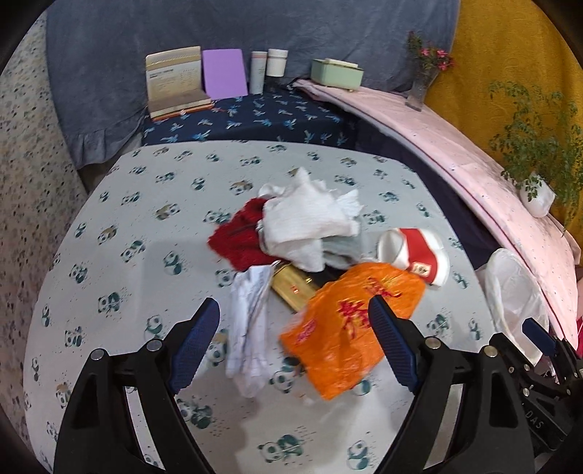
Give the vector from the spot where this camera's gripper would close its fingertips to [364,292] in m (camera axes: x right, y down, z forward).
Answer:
(0.062, 0.013, 0.050)

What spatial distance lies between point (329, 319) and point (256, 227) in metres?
0.12

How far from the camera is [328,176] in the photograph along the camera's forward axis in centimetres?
37.5

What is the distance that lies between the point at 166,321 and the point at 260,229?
0.14m

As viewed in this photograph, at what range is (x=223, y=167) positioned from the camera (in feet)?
1.19

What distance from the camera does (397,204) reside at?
355mm

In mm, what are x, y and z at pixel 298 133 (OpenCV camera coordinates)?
(20, -323, 653)

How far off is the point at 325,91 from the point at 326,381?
883 mm

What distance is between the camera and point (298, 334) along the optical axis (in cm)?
16.8

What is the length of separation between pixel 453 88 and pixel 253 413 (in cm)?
140.7

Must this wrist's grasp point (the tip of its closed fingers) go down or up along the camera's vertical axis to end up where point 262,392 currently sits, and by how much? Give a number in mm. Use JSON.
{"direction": "down", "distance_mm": 102}

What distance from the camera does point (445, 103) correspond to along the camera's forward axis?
2.761 ft

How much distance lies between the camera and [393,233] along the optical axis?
0.25m

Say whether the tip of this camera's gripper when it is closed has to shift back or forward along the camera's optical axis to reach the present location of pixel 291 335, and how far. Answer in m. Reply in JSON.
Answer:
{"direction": "forward", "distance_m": 0.039}

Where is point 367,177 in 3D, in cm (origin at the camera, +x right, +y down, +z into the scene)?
(14.2, -11.1, 39.4)

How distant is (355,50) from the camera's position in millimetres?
758

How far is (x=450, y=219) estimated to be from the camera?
1.900 ft

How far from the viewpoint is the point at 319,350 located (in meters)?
0.14

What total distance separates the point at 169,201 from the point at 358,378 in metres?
0.32

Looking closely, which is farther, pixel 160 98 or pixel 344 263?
pixel 160 98

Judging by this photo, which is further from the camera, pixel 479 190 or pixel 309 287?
pixel 479 190

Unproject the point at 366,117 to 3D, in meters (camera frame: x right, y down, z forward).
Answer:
(0.232, -0.376, 0.607)

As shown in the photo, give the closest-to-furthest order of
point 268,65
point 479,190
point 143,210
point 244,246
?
1. point 244,246
2. point 143,210
3. point 479,190
4. point 268,65

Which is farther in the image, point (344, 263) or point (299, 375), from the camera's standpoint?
point (344, 263)

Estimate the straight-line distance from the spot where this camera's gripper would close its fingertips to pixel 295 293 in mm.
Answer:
85

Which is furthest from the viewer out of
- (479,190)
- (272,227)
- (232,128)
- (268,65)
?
(268,65)

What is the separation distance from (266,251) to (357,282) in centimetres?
9.5
